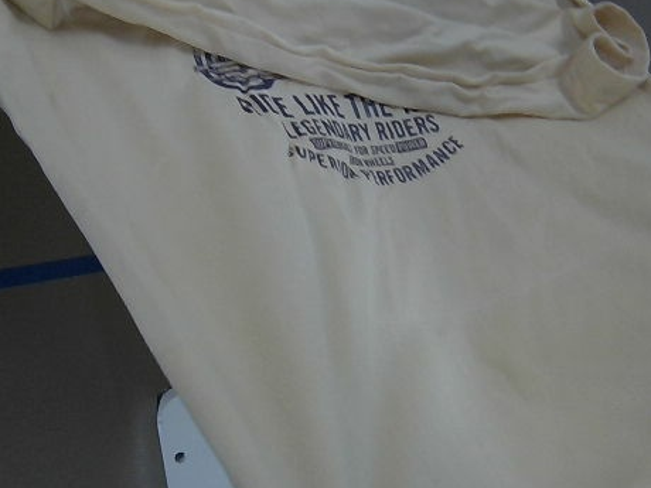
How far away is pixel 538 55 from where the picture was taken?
463 millimetres

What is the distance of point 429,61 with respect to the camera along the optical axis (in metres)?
0.42

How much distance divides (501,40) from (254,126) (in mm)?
195

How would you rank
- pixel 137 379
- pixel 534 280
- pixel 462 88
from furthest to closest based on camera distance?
pixel 462 88, pixel 534 280, pixel 137 379

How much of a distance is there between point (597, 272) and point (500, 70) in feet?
0.48

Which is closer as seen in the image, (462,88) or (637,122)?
(462,88)

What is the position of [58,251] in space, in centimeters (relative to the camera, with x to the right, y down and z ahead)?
(-14.1, 0.4, 34.1)

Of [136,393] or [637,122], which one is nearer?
[136,393]

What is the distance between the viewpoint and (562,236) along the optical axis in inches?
16.90

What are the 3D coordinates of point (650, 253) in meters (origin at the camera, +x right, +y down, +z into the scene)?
(0.212, 0.007, 0.446)

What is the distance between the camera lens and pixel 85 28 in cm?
33.2

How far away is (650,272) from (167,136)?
0.32m

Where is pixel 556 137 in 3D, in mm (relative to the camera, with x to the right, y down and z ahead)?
(158, -72, 467)

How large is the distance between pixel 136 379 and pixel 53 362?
0.05 metres

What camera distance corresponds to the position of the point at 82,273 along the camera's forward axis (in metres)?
0.35

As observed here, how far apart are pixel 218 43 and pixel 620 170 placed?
290mm

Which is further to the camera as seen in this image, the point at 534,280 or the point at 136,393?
the point at 534,280

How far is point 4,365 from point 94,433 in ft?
0.20

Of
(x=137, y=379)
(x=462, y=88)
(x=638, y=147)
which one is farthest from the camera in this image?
(x=638, y=147)

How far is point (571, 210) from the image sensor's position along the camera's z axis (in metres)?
0.45

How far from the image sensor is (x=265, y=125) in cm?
35.7

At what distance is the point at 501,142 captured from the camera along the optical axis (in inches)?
17.61

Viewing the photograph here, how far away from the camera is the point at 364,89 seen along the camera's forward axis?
1.316 feet
